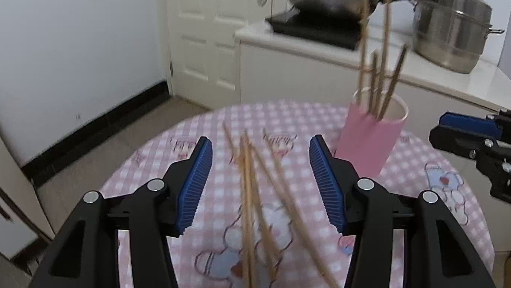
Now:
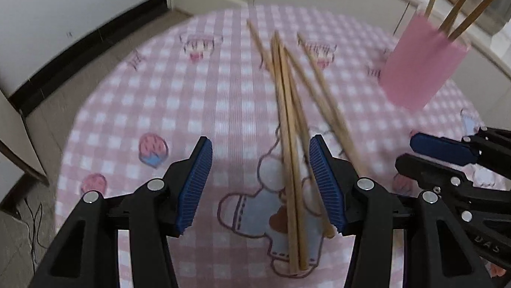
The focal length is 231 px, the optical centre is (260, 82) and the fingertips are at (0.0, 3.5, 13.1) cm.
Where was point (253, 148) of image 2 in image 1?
[221, 222]
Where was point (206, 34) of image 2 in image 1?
[190, 136]
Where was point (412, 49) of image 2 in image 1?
[352, 132]
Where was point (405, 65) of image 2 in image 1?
[351, 144]
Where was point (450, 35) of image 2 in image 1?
[379, 114]
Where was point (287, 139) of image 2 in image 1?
[246, 214]
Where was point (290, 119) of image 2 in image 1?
[249, 200]
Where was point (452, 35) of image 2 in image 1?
[380, 115]
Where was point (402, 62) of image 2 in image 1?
[348, 141]
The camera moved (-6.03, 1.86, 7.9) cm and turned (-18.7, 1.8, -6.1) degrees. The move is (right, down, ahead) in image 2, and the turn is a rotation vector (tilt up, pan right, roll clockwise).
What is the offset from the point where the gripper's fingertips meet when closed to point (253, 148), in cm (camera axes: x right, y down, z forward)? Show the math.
Same point in image 1: (221, 222)
Lens distortion: too large to triangulate
Estimated depth ≈ 18.9 cm
Right of the camera ≈ -0.6 cm
Down from the camera ≈ 5.6 cm
Offset = (right, down, depth) − fingertips = (-0.6, 5.6, 18.9) − (0.0, 3.5, 13.1) = (-0.6, 2.1, 5.8) cm
If I closed now, would that point be between the fingertips? no
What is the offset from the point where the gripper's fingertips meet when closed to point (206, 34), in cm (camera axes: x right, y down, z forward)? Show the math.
Same point in image 1: (190, 136)
Lens distortion: too large to triangulate
Estimated depth ≈ 28.8 cm
Right of the camera ≈ -7.1 cm
Down from the camera ≈ -6.3 cm
Offset = (right, down, depth) − fingertips = (-7.1, -6.3, 28.8) − (0.0, 3.5, 13.1) = (-7.1, -9.8, 15.7) cm
If I closed now, would that point be between the fingertips? no
